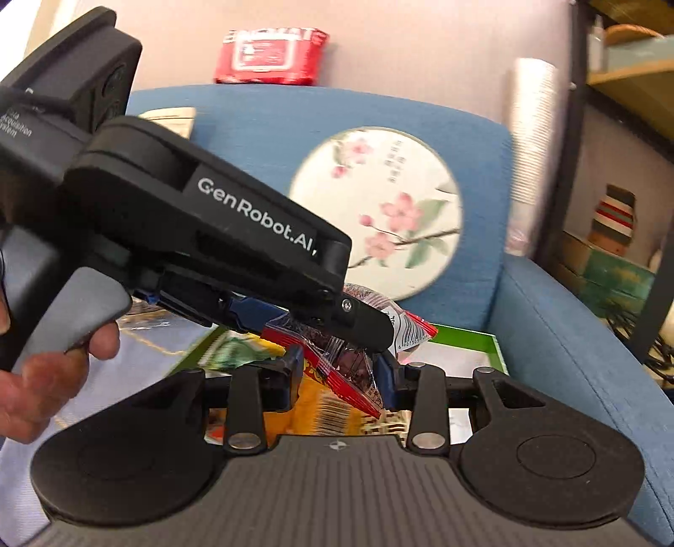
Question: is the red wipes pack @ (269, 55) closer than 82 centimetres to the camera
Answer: Yes.

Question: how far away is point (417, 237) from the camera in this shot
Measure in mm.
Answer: Looks like 333 millimetres.

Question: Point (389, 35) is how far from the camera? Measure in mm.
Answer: About 385 millimetres from the camera.

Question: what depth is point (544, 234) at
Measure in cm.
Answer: It's roughly 39.5 centimetres from the lens.

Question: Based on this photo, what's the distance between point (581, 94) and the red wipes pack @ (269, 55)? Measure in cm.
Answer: Around 48.4 centimetres.

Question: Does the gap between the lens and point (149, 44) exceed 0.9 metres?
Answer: No.

